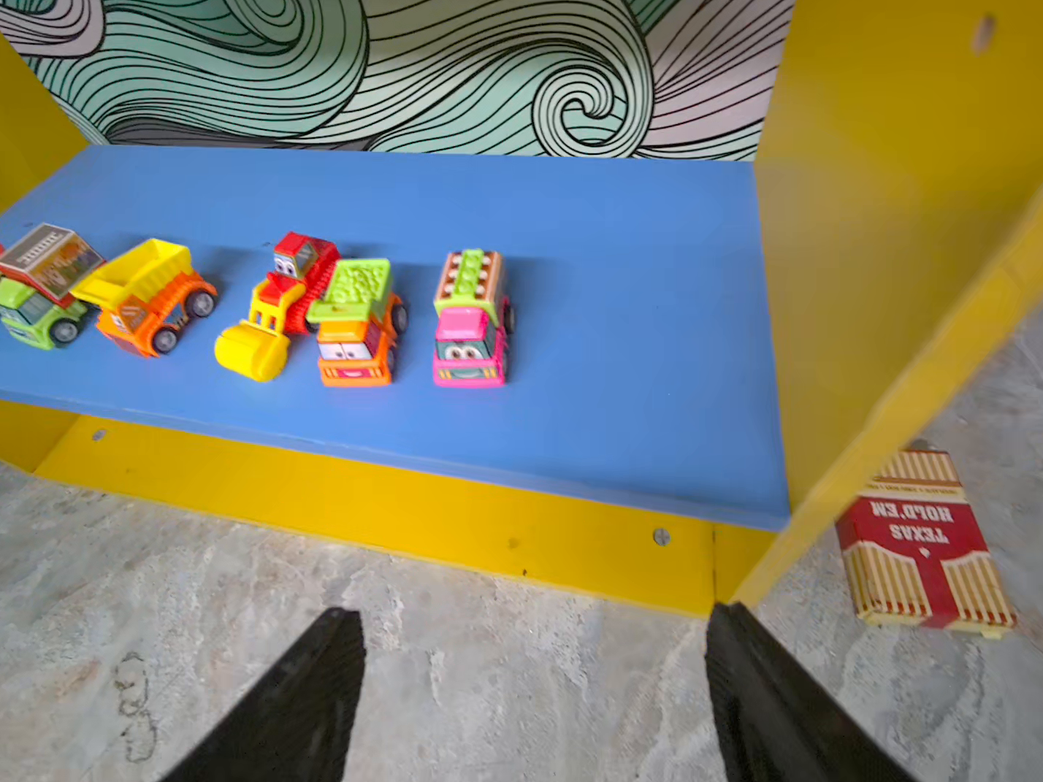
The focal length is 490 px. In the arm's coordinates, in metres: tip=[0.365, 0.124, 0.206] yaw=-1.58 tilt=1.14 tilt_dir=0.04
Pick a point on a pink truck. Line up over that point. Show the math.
Pink truck: pixel (470, 328)
Going straight down, the gripper lands at: (564, 721)
Offset right in the image ≈ -0.026 m
Offset up in the image ≈ 0.107 m
Image right, in the arm's axes = (cos(yaw), sin(yaw)) = (cos(-1.58), sin(-1.58)) = (-0.009, -1.000)
Image up, in the arm's axes = (-sin(yaw), cos(yaw)) = (1.000, -0.009)
Move = offset right × image right + offset up × image up = -0.026 × (-0.009, -1.000) + 0.107 × (1.000, -0.009) = (0.107, 0.025) m
Goal = tip + move = (0.365, 0.124) + (0.107, 0.025) = (0.472, 0.149) m
Length of the move = √(0.107² + 0.025²) = 0.110 m
Already lined up (within 0.02 m)? 0.110 ≥ 0.02, so no
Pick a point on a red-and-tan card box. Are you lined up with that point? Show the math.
Red-and-tan card box: pixel (919, 539)
Going straight down, the gripper lands at: (564, 721)
Offset right in the image ≈ 0.199 m
Offset up in the image ≈ 0.076 m
Image right, in the arm's axes = (cos(yaw), sin(yaw)) = (cos(-1.58), sin(-1.58)) = (-0.009, -1.000)
Image up, in the arm's axes = (-sin(yaw), cos(yaw)) = (1.000, -0.009)
Move = offset right × image right + offset up × image up = 0.199 × (-0.009, -1.000) + 0.076 × (1.000, -0.009) = (0.074, -0.200) m
Goal = tip + move = (0.365, 0.124) + (0.074, -0.200) = (0.439, -0.076) m
Length of the move = √(0.074² + (-0.200)²) = 0.213 m
Lined up (within 0.02 m)? 0.213 ≥ 0.02, so no
